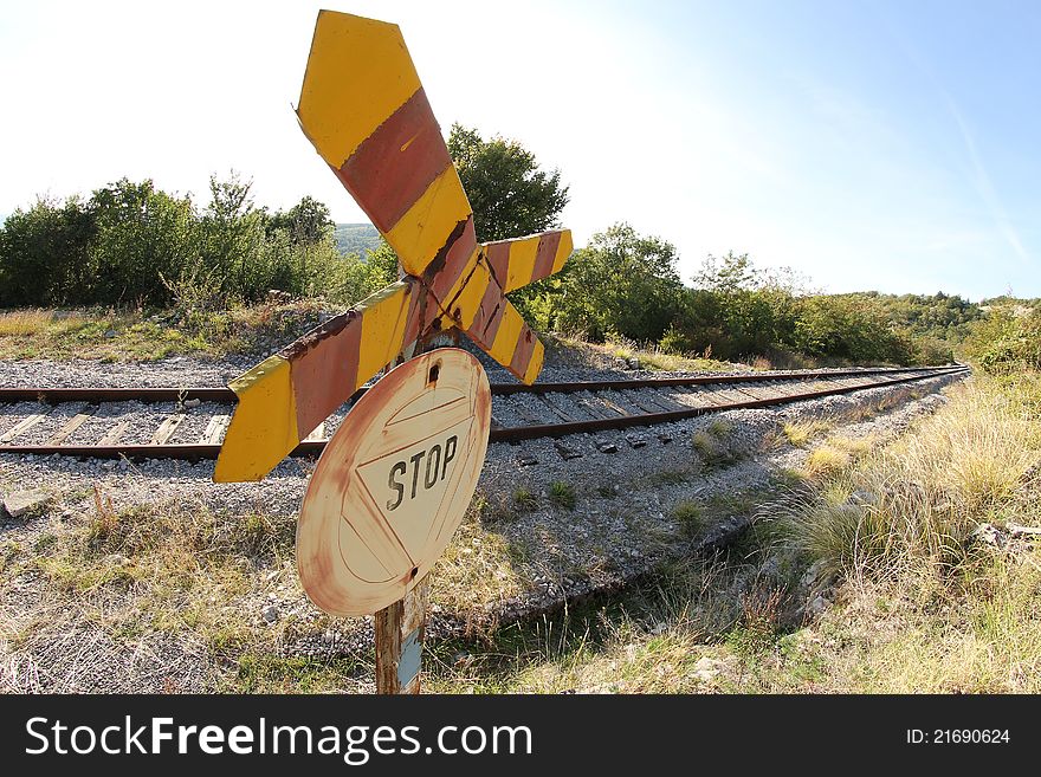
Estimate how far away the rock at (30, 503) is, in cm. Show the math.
Opposite edges: (2, 508), (52, 496)
Actual span ~ 40.2 cm
Span in pixels = sqrt((52 - 2)**2 + (508 - 496)**2) = 51 px
Focal length ~ 530 px
Distance = focal length * actual span / span in pixels = 530 * 40.2 / 51 = 417.8 cm
